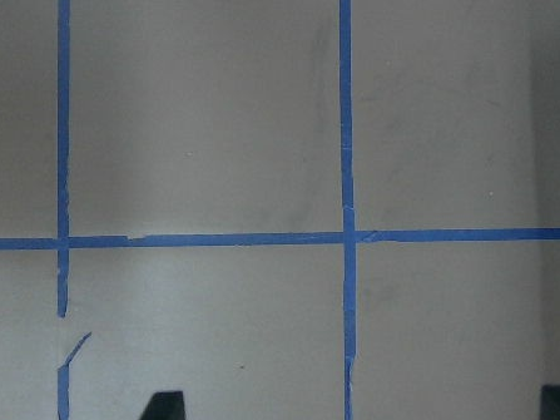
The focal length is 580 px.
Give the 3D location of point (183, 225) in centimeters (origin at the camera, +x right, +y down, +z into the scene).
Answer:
(-8.3, 1.3, 51.1)

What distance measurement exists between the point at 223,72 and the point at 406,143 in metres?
0.17

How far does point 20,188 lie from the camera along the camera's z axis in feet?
1.70

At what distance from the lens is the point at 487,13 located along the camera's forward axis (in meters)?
0.50

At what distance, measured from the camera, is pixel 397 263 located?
0.50 metres

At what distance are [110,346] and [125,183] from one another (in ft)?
0.46

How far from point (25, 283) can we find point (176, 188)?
0.15m

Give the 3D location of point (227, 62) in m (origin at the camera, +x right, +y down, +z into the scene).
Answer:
(-0.046, -0.129, 0.508)

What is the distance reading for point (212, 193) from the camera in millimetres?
510

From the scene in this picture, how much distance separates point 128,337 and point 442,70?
1.175 feet

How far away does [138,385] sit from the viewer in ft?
1.69

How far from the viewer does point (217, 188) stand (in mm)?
510

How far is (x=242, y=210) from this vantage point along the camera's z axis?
20.04 inches

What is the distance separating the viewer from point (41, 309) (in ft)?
1.70

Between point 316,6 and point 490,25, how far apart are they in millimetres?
154

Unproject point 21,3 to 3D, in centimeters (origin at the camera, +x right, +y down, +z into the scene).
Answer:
(-22.4, -18.0, 51.5)

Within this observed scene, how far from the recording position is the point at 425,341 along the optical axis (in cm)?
50.3

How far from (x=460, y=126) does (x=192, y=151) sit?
23.5 cm
